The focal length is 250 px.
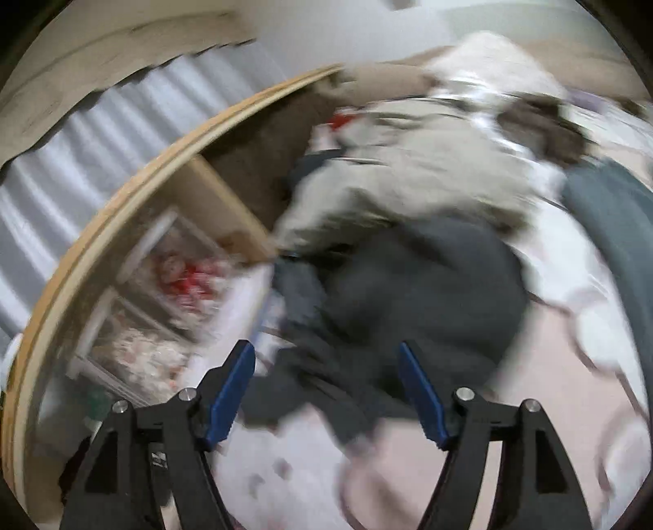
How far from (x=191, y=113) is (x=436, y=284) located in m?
0.862

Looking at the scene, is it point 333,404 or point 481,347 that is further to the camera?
point 333,404

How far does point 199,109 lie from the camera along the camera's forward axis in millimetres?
629

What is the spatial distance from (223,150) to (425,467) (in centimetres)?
56.2

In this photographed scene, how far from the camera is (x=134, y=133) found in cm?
46.3

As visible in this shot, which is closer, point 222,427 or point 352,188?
point 222,427

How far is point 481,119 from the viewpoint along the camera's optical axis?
431mm

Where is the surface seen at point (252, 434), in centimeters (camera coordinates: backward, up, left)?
(-25.4, -18.9, 8.6)

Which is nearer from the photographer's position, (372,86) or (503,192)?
(503,192)

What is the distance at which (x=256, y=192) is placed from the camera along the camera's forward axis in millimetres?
474

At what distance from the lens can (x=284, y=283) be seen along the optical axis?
0.420 metres

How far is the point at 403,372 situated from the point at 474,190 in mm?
288

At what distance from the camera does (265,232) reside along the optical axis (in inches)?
18.59

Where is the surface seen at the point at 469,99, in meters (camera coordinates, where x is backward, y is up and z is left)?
(-0.463, 0.489, -0.396)

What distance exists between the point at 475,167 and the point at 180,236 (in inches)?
19.14

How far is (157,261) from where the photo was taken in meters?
0.346

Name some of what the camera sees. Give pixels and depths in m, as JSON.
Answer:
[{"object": "dark garment", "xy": [408, 293], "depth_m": 0.217}, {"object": "wooden shelf", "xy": [134, 195], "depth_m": 0.244}]

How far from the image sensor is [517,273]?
0.183 m
